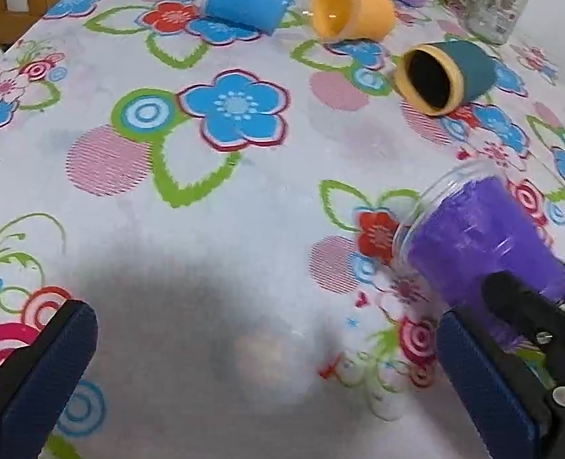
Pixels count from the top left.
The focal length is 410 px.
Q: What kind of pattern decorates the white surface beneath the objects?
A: It is printed with colourful flowers, green leaf outlines and round circular motifs.
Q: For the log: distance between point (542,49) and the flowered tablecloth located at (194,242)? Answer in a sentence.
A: The actual distance between point (542,49) and the flowered tablecloth located at (194,242) is close to 71.7cm.
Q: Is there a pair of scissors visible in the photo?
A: No, there is not.
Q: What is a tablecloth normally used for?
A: Covering and protecting a table.
